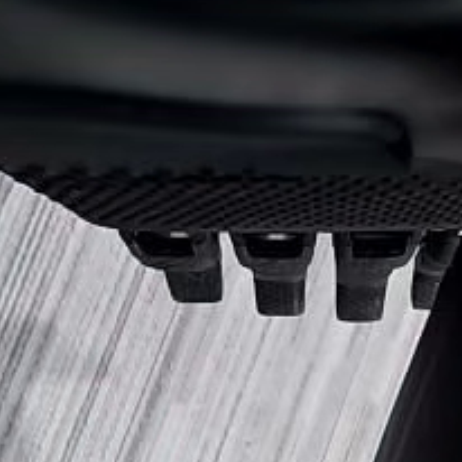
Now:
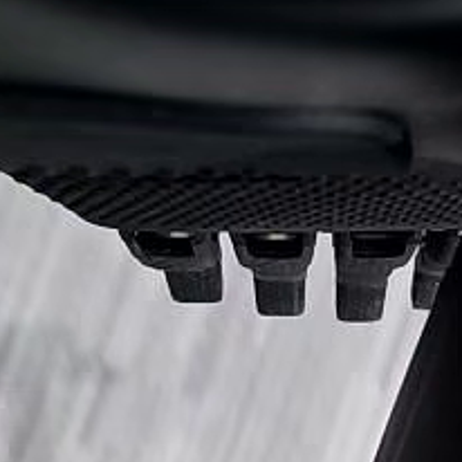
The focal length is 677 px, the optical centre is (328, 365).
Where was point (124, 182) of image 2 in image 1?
on the gripper
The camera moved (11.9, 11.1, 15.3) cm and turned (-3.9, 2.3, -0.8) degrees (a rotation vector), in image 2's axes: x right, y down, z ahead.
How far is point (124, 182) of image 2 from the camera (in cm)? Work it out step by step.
In image 1: it moves with the camera, so can't triangulate
Depth ≈ 8.1 cm
